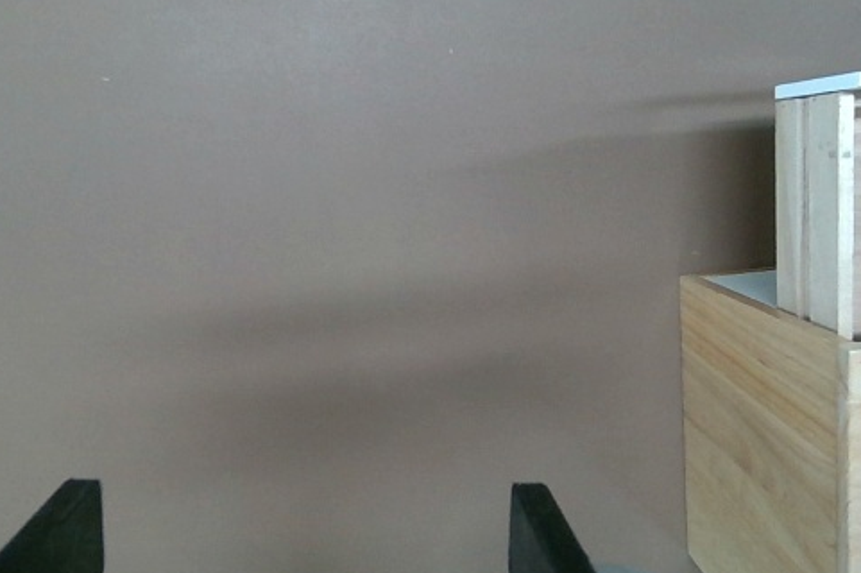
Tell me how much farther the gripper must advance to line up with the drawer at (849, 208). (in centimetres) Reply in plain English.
The fingertips would come level with the drawer at (849, 208) after a forward move of 23.1 cm.
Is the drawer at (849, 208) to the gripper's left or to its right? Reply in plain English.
With respect to the fingers, the drawer at (849, 208) is located on the right.
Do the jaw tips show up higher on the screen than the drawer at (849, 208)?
No.
